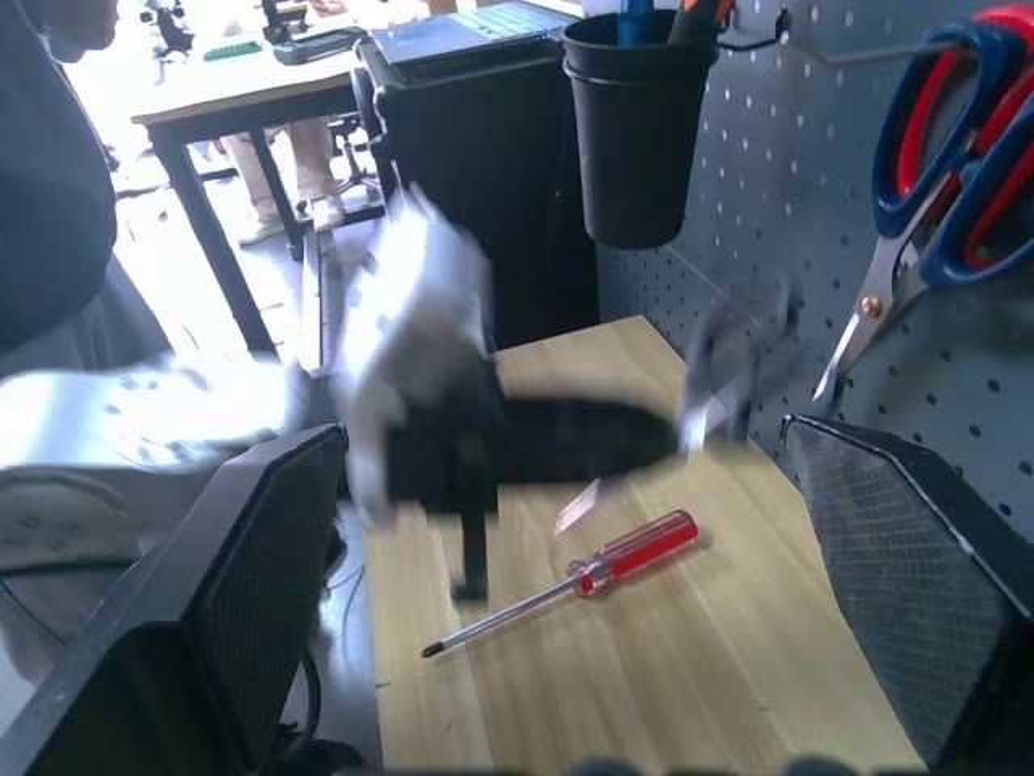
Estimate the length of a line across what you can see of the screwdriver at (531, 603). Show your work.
Physical size ≈ 18.2 cm
Edges: (427, 657), (693, 522)
Size in pixels = √((693 - 427)² + (657 - 522)²) = 298 px
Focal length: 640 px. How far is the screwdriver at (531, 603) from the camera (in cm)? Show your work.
Distance from the camera = focal length × physical size / size in pixels = 640 × 18.2 / 298 = 39.1 cm
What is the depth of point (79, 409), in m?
0.21
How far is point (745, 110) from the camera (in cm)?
38.4
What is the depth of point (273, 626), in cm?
7.5
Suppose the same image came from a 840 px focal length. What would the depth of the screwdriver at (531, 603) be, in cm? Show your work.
Distance from the camera = focal length × physical size / size in pixels = 840 × 18.2 / 298 = 51.3 cm
